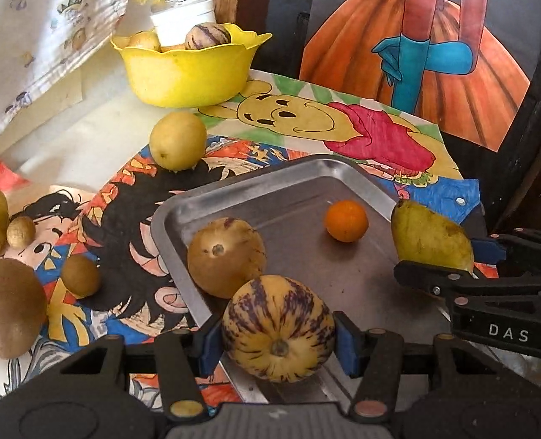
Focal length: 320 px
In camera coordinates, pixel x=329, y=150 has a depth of 0.342 meters.
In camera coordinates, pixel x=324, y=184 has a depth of 0.293 meters.
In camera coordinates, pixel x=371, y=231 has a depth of 0.252 meters.
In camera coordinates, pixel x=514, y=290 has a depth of 0.119 meters.
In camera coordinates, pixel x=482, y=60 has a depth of 0.564 meters.
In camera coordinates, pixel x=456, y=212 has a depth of 0.275 meters.
